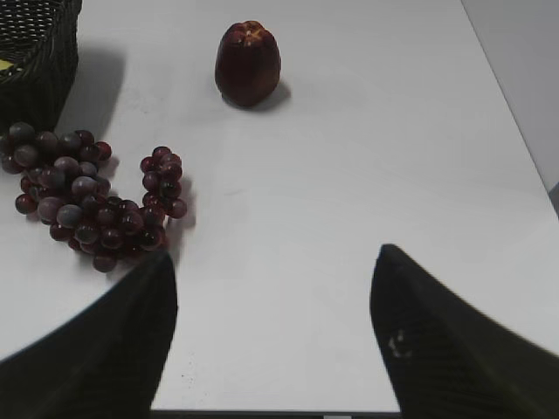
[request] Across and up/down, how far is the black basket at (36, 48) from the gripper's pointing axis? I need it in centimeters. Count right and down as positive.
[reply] (-20.6, -3.2)
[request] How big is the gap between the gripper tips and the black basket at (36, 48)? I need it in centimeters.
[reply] 36.9
